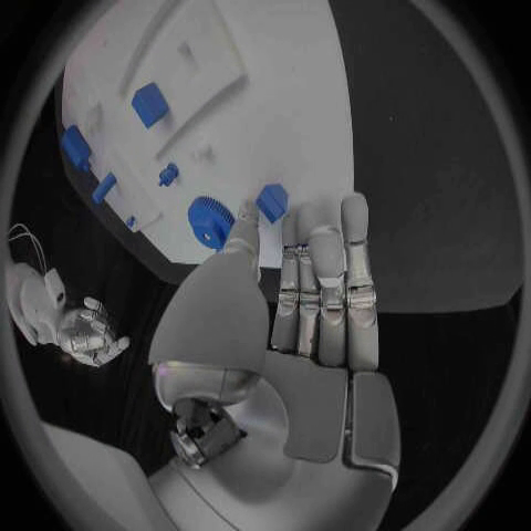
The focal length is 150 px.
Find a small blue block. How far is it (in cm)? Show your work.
Location: (272, 200)
Edge pixels: (261, 211), (286, 191)
Span in the image = sqrt((286 - 261)^2 + (211 - 191)^2) = 32 px
Actual span ≈ 2.5 cm
Depth = focal length * actual span / span in the image = 150 * 2.5 / 32 = 11.7 cm
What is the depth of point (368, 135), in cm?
7.3
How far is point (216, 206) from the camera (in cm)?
14.4
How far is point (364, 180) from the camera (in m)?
0.100
